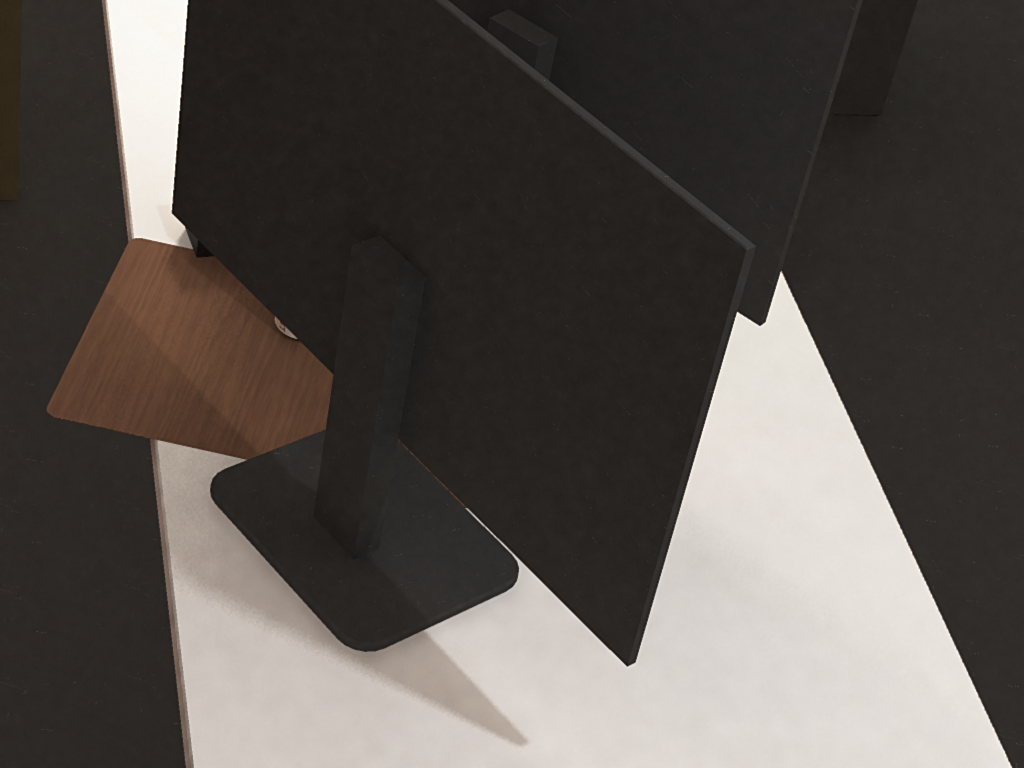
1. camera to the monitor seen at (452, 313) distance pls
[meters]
1.53 m
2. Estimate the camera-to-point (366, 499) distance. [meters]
1.66 m
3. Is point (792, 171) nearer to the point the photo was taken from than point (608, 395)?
No
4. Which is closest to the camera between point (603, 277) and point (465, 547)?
Point (603, 277)
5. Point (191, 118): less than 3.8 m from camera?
Yes
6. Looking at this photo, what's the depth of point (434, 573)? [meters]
1.70 m
